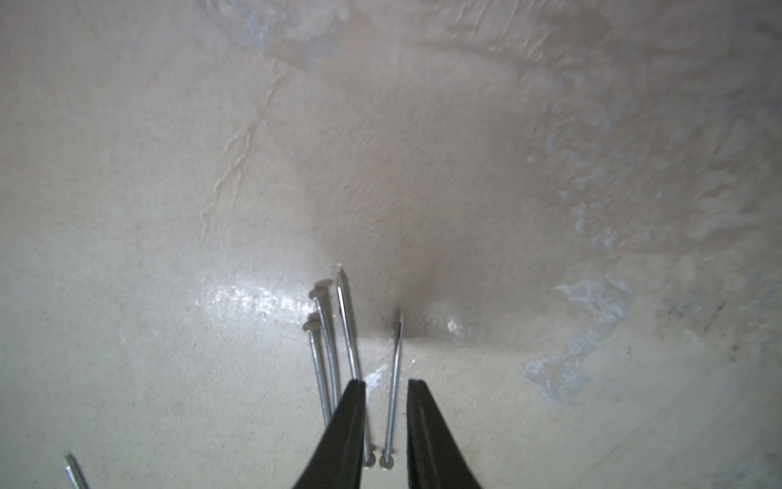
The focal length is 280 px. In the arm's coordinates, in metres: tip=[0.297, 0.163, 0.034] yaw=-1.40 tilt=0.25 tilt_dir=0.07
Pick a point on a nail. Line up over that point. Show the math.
Nail: at (343, 291)
Going straight down, the gripper lands at: (386, 354)
Gap right in the picture: about -0.018 m
Gap up in the picture: about 0.027 m
Picture right, in the arm's axes = (cos(yaw), sin(yaw)) = (cos(-1.40), sin(-1.40)) = (0.170, -0.985)
Picture up, in the arm's axes = (-sin(yaw), cos(yaw)) = (0.985, 0.170)
Move = gap right * picture right + gap up * picture up = -0.018 * (0.170, -0.985) + 0.027 * (0.985, 0.170) = (0.024, 0.022) m
Target = tip + move = (0.297, 0.163) + (0.024, 0.022) = (0.321, 0.185) m
Distance to move = sqrt(0.024^2 + 0.022^2) = 0.033 m
Lined up already (within 0.02 m)? 0.033 >= 0.02, so no
